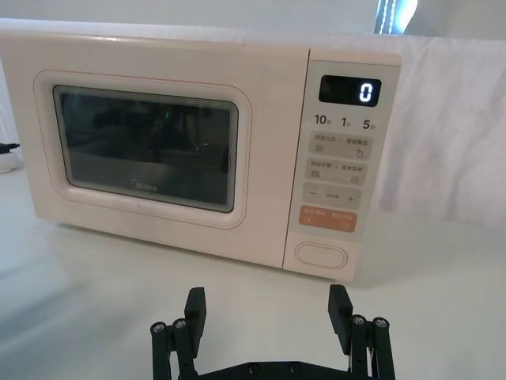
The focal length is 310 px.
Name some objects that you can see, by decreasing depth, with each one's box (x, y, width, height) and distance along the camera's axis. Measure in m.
- white fabric sheet: [0, 19, 506, 208], 0.589 m
- pink microwave oven: [0, 32, 401, 248], 0.320 m

